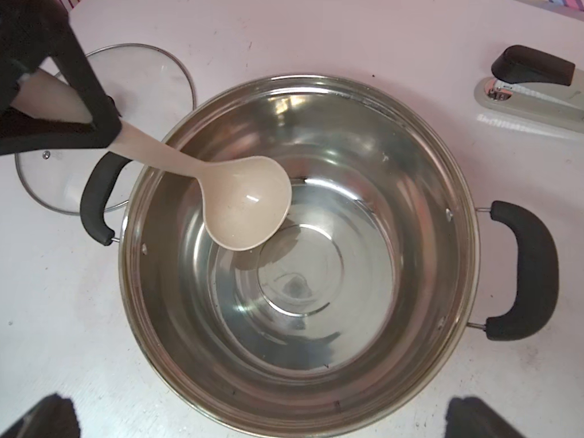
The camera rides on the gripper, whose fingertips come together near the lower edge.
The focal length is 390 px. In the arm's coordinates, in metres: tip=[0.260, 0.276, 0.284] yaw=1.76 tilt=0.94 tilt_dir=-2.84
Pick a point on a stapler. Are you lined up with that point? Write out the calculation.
Stapler: pixel (536, 88)
Going straight down, the gripper lands at: (307, 415)
Gap right in the picture ≈ 0.236 m
Gap up in the picture ≈ 0.274 m
Picture right, in the arm's axes = (cos(yaw), sin(yaw)) = (cos(1.76), sin(1.76)) = (-0.188, 0.982)
Picture up, in the arm's axes = (-sin(yaw), cos(yaw)) = (-0.982, -0.188)
Move = gap right × picture right + gap up × picture up = 0.236 × (-0.188, 0.982) + 0.274 × (-0.982, -0.188) = (-0.313, 0.180) m
New position = tip + move = (0.260, 0.276) + (-0.313, 0.180) = (-0.053, 0.456) m
Distance to move = √((-0.313)² + 0.180²) = 0.361 m
Lined up (within 0.02 m)? 0.361 ≥ 0.02, so no
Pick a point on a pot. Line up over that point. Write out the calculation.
Pot: pixel (296, 336)
Going straight down, the gripper lands at: (307, 415)
Gap right in the picture ≈ -0.014 m
Gap up in the picture ≈ 0.062 m
Picture right, in the arm's axes = (cos(yaw), sin(yaw)) = (cos(1.76), sin(1.76)) = (-0.188, 0.982)
Picture up, in the arm's axes = (-sin(yaw), cos(yaw)) = (-0.982, -0.188)
Move = gap right × picture right + gap up × picture up = -0.014 × (-0.188, 0.982) + 0.062 × (-0.982, -0.188) = (-0.058, -0.025) m
New position = tip + move = (0.260, 0.276) + (-0.058, -0.025) = (0.202, 0.251) m
Distance to move = √((-0.058)² + (-0.025)²) = 0.063 m
Lined up to begin with (within 0.02 m)? 0.063 ≥ 0.02, so no
